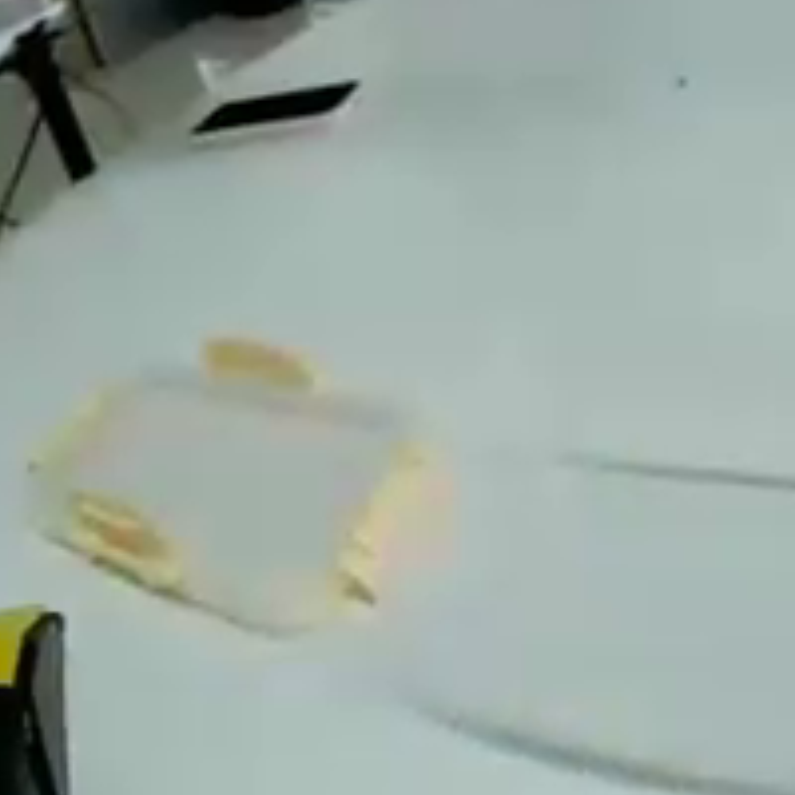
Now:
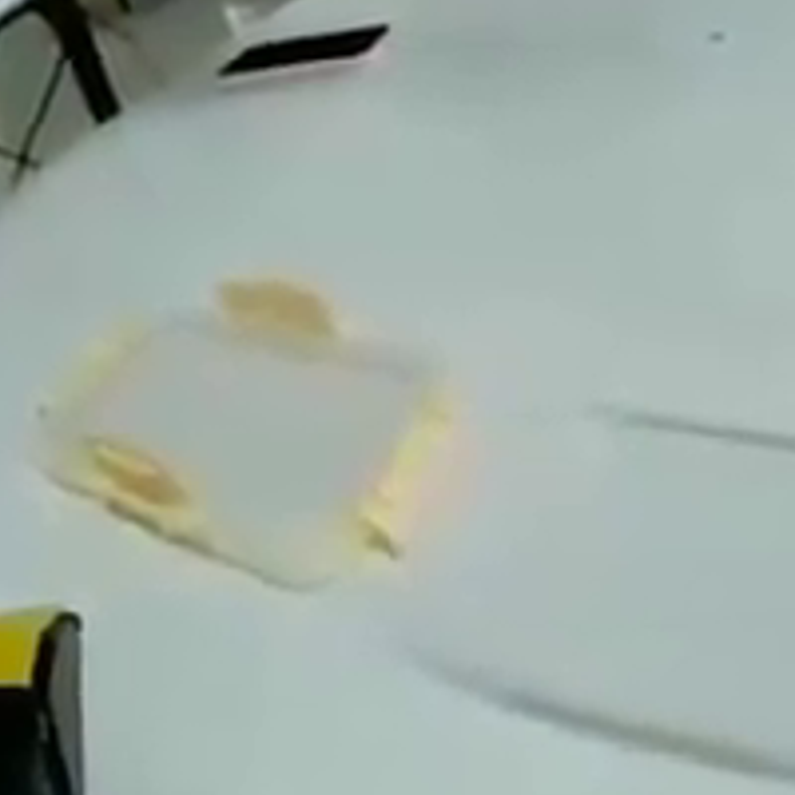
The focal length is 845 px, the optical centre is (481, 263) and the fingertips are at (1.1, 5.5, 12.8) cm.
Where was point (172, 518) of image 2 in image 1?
[155, 570]
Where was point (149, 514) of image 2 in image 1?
[132, 567]
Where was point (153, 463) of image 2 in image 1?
[135, 516]
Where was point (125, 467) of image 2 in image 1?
[109, 521]
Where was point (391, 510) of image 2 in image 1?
[368, 558]
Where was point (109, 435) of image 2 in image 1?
[94, 491]
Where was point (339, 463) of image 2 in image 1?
[317, 512]
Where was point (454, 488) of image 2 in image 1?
[431, 535]
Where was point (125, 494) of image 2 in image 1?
[109, 548]
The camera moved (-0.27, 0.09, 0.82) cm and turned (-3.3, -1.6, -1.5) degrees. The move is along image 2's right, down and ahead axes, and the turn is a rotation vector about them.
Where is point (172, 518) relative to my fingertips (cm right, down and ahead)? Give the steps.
Same point in image 1: (155, 570)
Lens distortion: too large to triangulate
Estimated depth ≈ 27.7 cm
Right of the camera ≈ -11.0 cm
Down from the camera ≈ 9.1 cm
From the fingertips = (right, down, depth) - fingertips = (-11.0, 9.1, 27.7) - (1.1, 5.5, 12.8) = (-12.1, 3.6, 14.9) cm
Between the fingers? no
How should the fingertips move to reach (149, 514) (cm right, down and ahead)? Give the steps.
Same point in image 1: (132, 567)
Lens distortion: too large to triangulate
Estimated depth ≈ 28.3 cm
Right of the camera ≈ -12.2 cm
Down from the camera ≈ 9.2 cm
From the fingertips = (right, down, depth) - fingertips = (-12.2, 9.2, 28.3) - (1.1, 5.5, 12.8) = (-13.3, 3.7, 15.5) cm
Between the fingers? no
